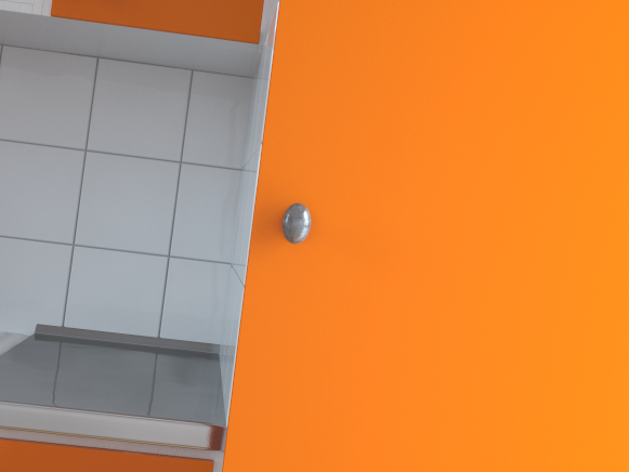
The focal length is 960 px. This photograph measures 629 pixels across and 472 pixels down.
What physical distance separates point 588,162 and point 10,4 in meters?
0.97

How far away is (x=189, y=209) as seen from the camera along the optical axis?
188 cm

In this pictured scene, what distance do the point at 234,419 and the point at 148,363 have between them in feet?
2.32

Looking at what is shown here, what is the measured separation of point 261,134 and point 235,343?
0.89ft

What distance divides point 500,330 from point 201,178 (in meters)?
1.01

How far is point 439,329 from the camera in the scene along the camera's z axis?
0.98m

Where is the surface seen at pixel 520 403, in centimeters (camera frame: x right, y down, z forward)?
(21, 17, 98)

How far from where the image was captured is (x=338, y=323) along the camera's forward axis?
976 millimetres

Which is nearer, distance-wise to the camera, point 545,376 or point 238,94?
point 545,376

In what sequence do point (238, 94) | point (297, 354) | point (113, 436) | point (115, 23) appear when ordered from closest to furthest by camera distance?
point (297, 354)
point (113, 436)
point (115, 23)
point (238, 94)

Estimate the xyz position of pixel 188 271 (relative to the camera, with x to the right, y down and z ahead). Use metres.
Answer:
(-0.25, 0.07, 1.88)

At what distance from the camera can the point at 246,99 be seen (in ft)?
6.21

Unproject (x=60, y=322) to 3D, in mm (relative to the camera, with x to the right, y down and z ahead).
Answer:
(-495, 167, 1858)

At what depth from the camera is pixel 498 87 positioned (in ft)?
3.21

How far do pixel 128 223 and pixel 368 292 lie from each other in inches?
38.9

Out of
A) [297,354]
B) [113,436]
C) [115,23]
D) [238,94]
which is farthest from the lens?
[238,94]

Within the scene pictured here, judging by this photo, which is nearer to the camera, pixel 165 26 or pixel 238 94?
pixel 165 26

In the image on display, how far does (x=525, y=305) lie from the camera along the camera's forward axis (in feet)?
3.22

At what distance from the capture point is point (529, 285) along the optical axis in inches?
38.6

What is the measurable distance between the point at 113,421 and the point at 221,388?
1.00 ft

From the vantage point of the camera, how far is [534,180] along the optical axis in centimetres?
98

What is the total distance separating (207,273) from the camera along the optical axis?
6.19 feet
